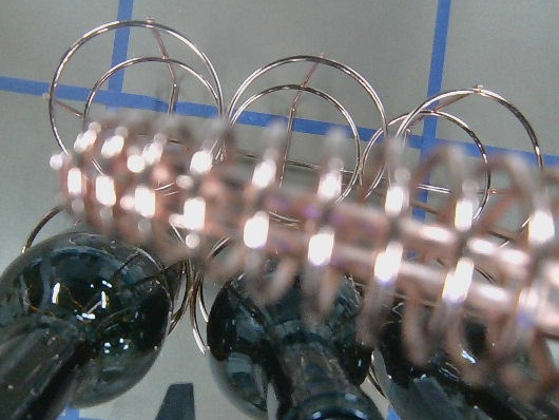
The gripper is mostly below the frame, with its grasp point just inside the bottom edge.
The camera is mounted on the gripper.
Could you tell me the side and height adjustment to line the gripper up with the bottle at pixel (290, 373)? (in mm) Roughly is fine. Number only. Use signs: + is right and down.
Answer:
-4, -15
